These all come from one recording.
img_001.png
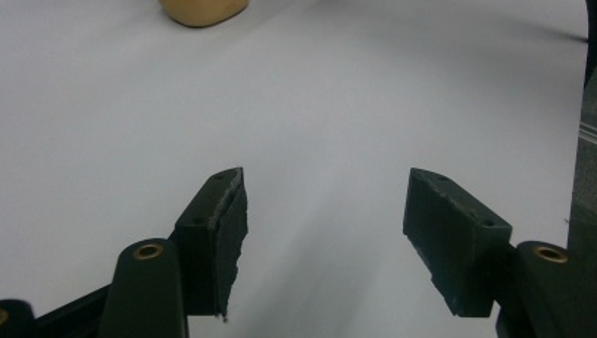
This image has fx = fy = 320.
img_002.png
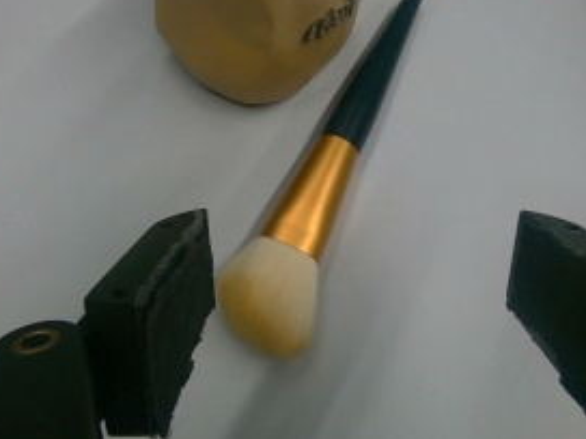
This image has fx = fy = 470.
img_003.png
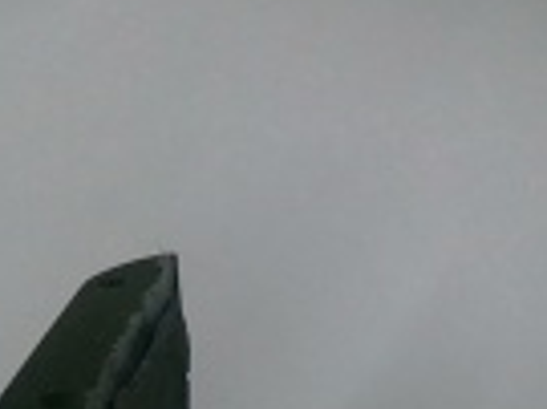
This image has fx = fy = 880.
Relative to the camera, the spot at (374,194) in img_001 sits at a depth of 19.9 centimetres.
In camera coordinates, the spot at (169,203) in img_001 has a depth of 18.5 centimetres.
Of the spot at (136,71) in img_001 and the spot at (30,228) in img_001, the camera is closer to the spot at (30,228) in img_001.
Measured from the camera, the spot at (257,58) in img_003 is 25.2 centimetres away.
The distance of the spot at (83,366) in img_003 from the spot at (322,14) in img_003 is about 20.3 centimetres.
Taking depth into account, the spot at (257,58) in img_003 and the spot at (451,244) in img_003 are 8.0 centimetres apart.
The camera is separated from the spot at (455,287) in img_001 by 7.6 centimetres.
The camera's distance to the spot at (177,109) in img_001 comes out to 22.7 centimetres.
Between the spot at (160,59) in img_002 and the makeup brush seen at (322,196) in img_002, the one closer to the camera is the makeup brush seen at (322,196) in img_002.
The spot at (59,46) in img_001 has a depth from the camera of 25.6 centimetres.
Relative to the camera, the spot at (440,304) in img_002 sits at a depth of 16.4 centimetres.
